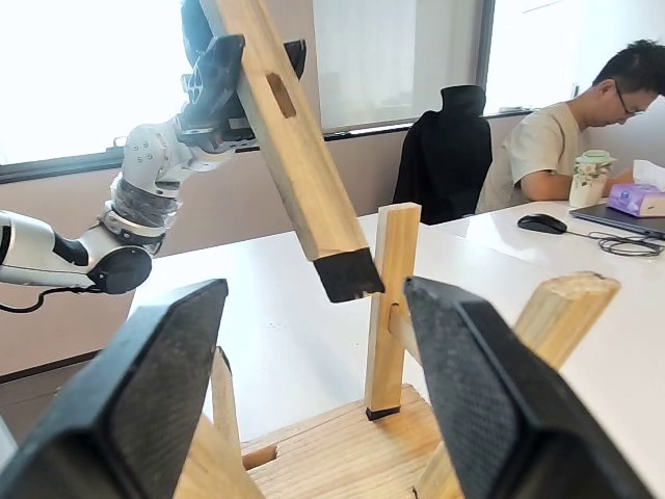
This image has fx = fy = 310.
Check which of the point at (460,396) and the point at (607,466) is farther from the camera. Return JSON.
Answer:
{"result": "point at (460,396)"}
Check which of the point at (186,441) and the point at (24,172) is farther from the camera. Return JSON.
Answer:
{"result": "point at (24,172)"}
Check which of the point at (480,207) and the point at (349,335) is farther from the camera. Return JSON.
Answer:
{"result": "point at (480,207)"}
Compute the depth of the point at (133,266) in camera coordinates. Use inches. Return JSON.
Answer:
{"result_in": 15.7}
